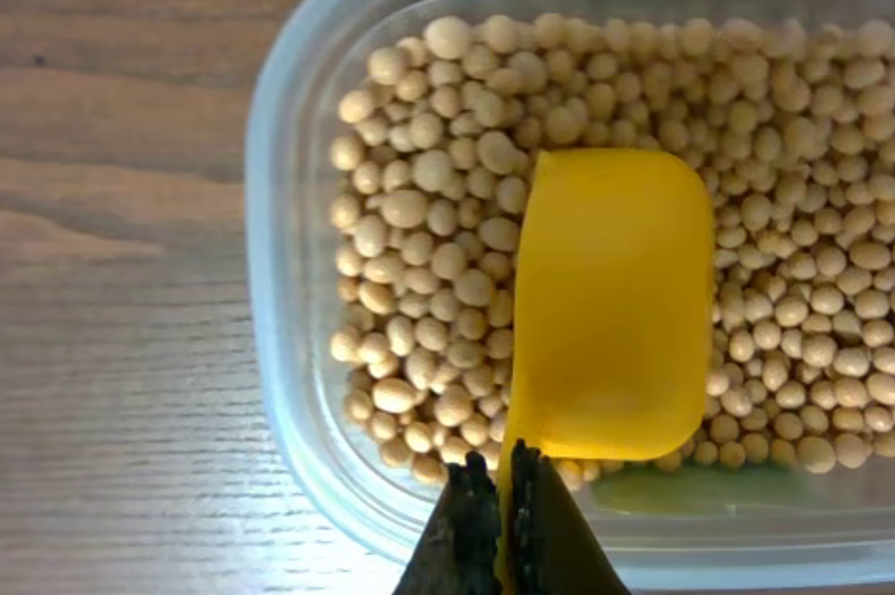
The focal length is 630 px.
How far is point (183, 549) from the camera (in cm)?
19.7
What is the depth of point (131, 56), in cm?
16.9
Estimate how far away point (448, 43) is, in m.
0.116
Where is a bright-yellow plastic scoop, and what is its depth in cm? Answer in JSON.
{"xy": [615, 240], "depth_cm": 11.0}
